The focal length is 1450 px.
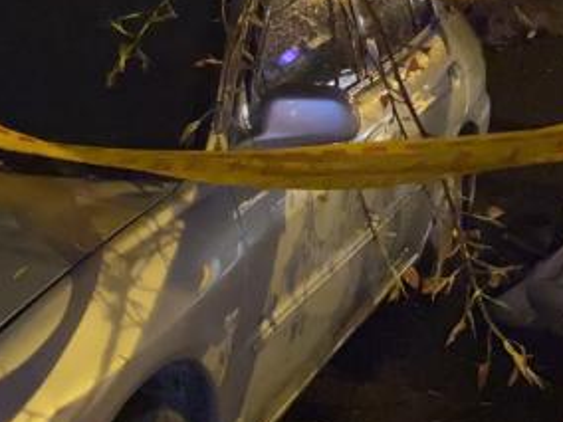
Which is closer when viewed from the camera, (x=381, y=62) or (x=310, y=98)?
(x=310, y=98)

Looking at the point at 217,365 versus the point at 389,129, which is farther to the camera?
the point at 389,129

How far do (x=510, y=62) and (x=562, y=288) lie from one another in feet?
17.0

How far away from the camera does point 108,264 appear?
302 centimetres

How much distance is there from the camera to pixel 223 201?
3.43 meters

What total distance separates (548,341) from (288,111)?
190 cm

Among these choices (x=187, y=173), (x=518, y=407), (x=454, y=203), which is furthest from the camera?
(x=518, y=407)

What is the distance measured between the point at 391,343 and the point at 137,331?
2234 mm

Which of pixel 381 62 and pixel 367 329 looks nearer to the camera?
pixel 381 62

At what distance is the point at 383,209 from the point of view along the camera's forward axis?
4.47 meters

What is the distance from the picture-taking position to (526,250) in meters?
5.01

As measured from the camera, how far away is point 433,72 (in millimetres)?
4978

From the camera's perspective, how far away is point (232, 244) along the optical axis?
341 centimetres

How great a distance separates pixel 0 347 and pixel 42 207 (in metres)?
0.56

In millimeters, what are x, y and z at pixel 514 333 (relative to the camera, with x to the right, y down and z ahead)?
(778, 412, 4980)

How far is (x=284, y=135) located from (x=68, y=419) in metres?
1.07

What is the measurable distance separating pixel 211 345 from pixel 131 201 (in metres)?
0.37

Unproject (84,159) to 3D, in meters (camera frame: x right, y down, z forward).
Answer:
(-0.46, -0.12, 3.32)

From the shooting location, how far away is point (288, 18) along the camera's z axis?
406 centimetres

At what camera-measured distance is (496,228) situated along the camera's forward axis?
18.9 feet

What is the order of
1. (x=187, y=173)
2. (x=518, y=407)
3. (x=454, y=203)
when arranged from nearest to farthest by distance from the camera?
(x=187, y=173), (x=454, y=203), (x=518, y=407)

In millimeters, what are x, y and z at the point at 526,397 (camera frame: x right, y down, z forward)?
(779, 596, 4754)

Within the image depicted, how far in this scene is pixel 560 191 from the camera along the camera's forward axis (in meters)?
6.67
